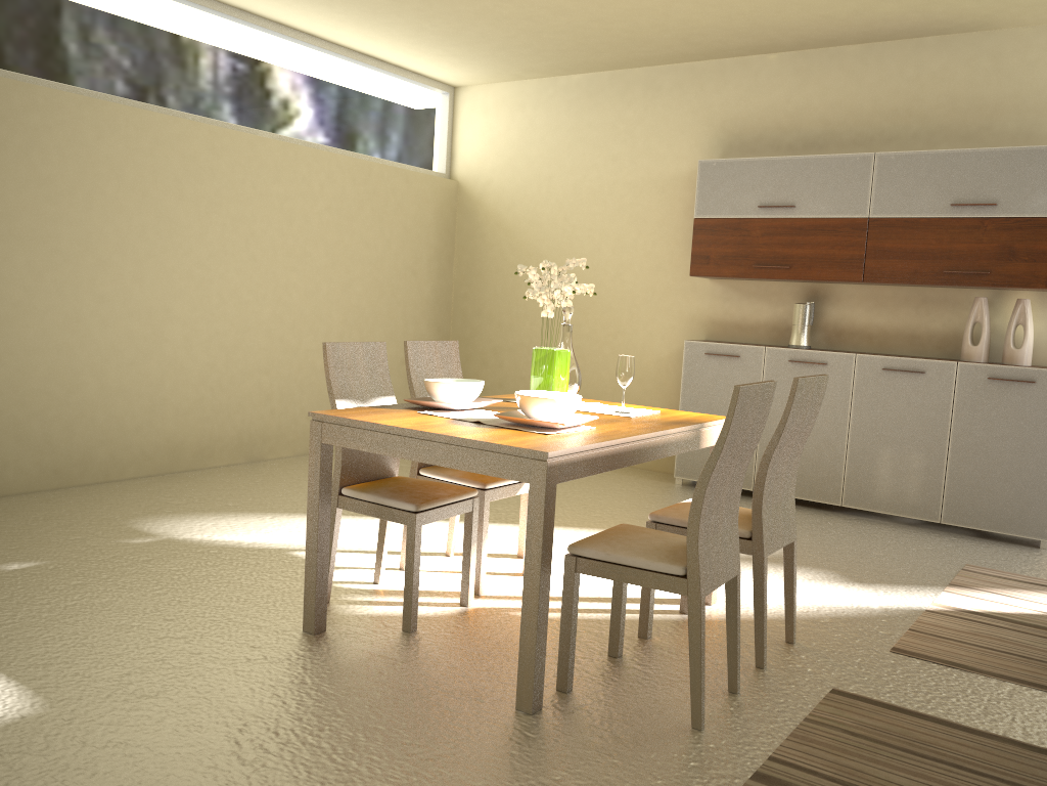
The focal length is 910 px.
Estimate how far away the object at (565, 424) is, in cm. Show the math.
Endpoints: (496, 414), (594, 420)
Real size ≈ 33.9 cm
Size in the image = √((594 - 496)² + (420 - 414)²) = 98 px
Depth = focal length · real size / size in the image = 910 · 33.9 / 98 = 314.8 cm
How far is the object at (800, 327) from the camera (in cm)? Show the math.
Endpoints: (805, 301), (799, 347)
Real size ≈ 30.5 cm
Size in the image = √((805 - 799)² + (347 - 301)²) = 46 px
Depth = focal length · real size / size in the image = 910 · 30.5 / 46 = 603.4 cm
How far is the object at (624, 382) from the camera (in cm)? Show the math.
Endpoints: (625, 354), (625, 414)
Real size ≈ 24.0 cm
Size in the image = 414 - 354 = 60 px
Depth = focal length · real size / size in the image = 910 · 24.0 / 60 = 364.0 cm
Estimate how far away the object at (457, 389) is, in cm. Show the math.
Endpoints: (424, 386), (484, 386)
Real size ≈ 22.9 cm
Size in the image = 484 - 424 = 60 px
Depth = focal length · real size / size in the image = 910 · 22.9 / 60 = 347.3 cm
